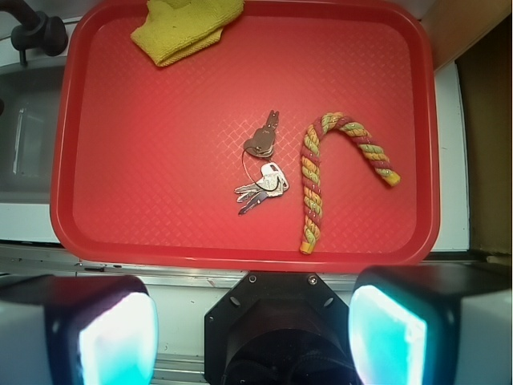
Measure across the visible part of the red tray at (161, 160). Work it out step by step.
True size ≈ 41.7 cm
Opposite edges: (57, 136), (436, 136)
Size in the image = 436 − 57 = 379 px
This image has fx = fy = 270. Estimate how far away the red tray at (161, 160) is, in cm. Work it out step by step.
Depth = focal length × true size / size in the image = 270 × 41.7 / 379 = 29.7 cm
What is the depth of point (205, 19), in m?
0.28
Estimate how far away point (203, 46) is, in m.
0.29
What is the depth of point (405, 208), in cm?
28.1
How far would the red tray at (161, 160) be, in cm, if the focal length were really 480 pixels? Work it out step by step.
Depth = focal length × true size / size in the image = 480 × 41.7 / 379 = 52.8 cm
